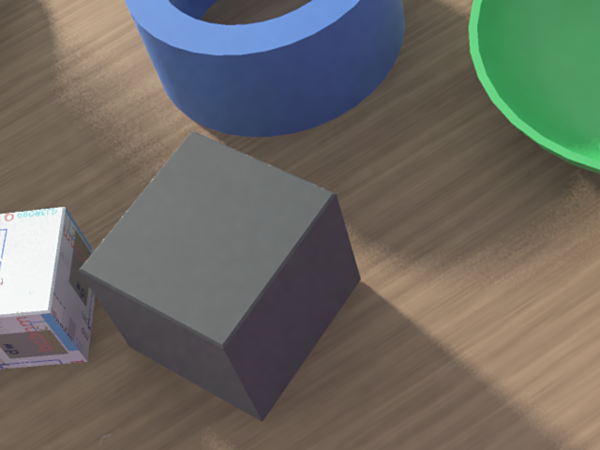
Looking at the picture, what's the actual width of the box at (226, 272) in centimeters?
7.8 cm

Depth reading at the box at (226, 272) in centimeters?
35.3 cm

